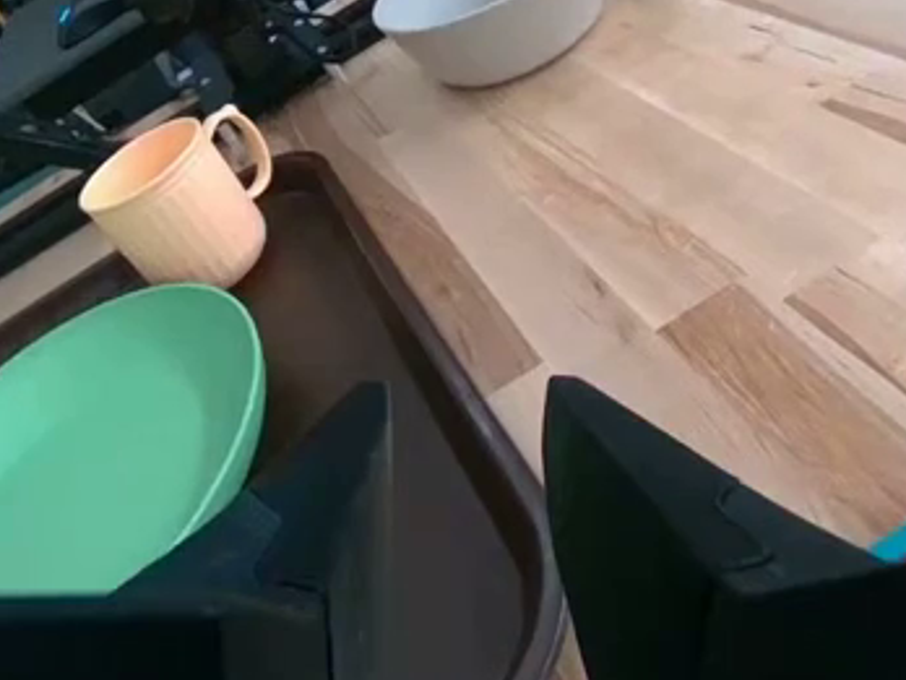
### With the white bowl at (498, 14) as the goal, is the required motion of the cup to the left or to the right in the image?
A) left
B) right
B

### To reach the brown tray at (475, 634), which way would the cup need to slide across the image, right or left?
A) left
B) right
B

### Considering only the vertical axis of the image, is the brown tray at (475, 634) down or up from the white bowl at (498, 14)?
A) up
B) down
B

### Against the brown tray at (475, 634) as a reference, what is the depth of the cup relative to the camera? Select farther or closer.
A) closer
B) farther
B

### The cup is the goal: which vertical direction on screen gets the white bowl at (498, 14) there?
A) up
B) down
B

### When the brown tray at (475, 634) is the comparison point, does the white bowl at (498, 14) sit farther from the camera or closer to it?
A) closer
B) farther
B

